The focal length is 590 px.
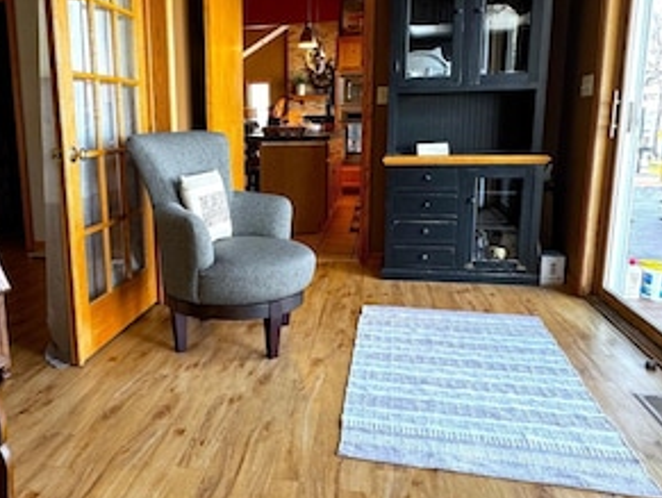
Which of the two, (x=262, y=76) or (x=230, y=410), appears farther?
(x=262, y=76)

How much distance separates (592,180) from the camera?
133 inches

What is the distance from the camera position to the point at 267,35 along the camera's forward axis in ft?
26.6

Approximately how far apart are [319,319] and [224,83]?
1555 millimetres

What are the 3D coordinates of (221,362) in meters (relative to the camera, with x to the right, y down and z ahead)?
(-0.48, 0.47, 2.44)

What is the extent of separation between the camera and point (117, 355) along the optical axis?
2.46 m

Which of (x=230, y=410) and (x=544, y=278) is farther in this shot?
(x=544, y=278)

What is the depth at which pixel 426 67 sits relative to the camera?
11.9 ft

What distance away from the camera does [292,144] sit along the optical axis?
16.6 feet

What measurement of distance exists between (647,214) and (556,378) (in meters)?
1.30

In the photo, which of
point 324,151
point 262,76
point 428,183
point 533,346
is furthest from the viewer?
point 262,76

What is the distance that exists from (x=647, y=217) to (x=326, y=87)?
5449 millimetres

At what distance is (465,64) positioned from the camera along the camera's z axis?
353 cm

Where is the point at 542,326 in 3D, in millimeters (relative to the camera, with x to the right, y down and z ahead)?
(947, 354, 2980)

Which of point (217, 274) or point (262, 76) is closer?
point (217, 274)

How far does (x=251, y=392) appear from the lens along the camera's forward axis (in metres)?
2.19

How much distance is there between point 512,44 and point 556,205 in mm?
1026

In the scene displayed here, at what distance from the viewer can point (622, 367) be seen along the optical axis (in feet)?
8.37

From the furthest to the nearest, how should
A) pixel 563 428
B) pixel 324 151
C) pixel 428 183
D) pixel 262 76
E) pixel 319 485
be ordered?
pixel 262 76, pixel 324 151, pixel 428 183, pixel 563 428, pixel 319 485

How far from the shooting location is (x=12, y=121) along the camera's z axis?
4762 mm

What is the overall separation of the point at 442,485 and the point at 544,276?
2.28 m

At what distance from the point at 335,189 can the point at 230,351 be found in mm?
4208

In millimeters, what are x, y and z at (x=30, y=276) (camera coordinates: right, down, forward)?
(-2006, 179, 3662)
